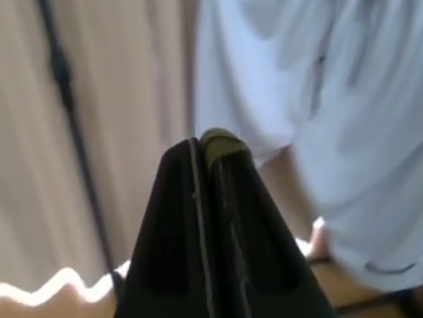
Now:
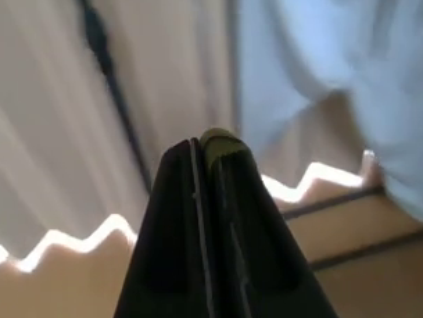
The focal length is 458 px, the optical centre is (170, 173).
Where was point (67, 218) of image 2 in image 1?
[18, 268]
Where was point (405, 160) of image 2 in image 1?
[345, 221]
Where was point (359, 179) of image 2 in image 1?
[309, 248]
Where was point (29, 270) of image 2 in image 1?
out of view
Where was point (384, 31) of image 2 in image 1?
[321, 95]
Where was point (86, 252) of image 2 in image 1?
[35, 306]
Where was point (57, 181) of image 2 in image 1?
[12, 225]
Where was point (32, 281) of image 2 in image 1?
out of view
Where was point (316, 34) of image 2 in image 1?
[263, 96]
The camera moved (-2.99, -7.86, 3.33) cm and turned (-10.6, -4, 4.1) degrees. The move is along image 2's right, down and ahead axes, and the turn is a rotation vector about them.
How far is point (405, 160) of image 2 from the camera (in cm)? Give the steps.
Same point in image 1: (345, 221)
Lens distortion: small
Corrected for the turn = (345, 221) rotated by (10.6, 4, -4.1) degrees = (383, 122)
Disparity in y = 122 - 160 = -38 px
Pixels from centre = 122 - 173 = -51 px
Depth = (focal length * move down - pixels from centre * move ahead) / disparity = (458 * (-7.86) - (-51) * 3.33) / (-38) = (-3599.88 - (-169.83)) / (-38) = -3430.05 / (-38) = 90.3 cm
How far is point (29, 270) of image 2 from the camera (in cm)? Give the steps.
Same point in image 1: out of view, so can't triangulate
Estimated depth ~ 142.1 cm
